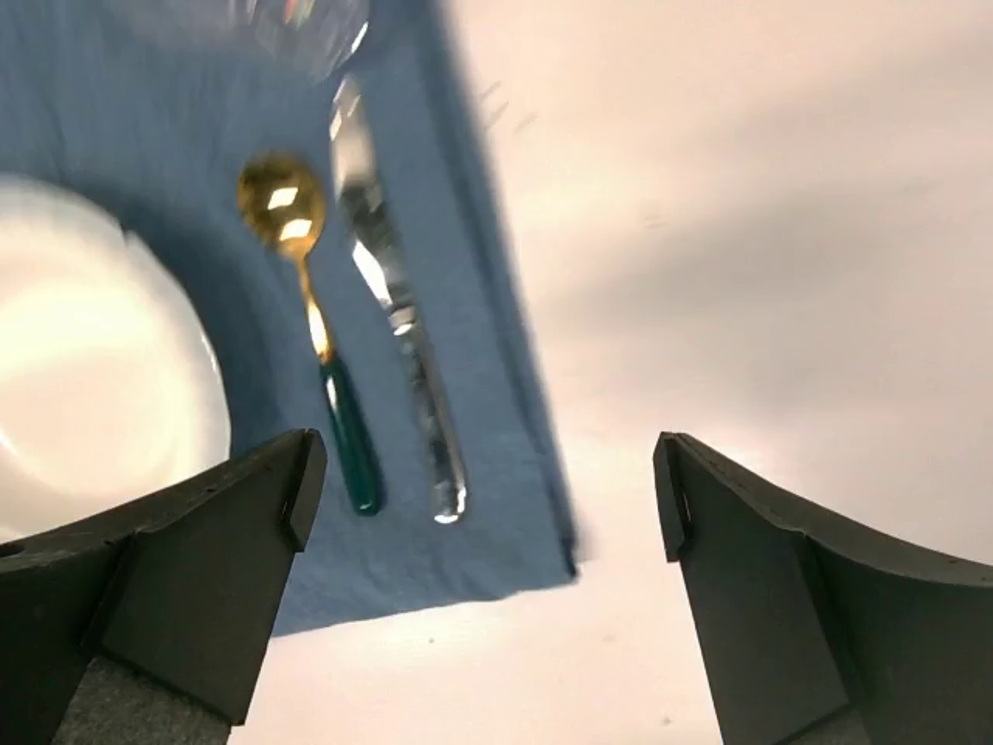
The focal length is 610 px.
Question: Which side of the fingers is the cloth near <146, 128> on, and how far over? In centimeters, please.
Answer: left: 17 centimeters

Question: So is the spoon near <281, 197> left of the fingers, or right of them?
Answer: left

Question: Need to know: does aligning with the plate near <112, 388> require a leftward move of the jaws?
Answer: yep

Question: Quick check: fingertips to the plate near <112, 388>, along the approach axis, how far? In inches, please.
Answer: 4 inches

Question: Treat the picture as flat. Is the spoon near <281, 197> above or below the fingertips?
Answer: above

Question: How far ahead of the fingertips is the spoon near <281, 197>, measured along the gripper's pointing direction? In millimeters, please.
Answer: 168 millimeters

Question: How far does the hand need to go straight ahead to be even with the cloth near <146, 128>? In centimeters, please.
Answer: 20 centimeters

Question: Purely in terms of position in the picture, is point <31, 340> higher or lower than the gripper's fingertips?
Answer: higher

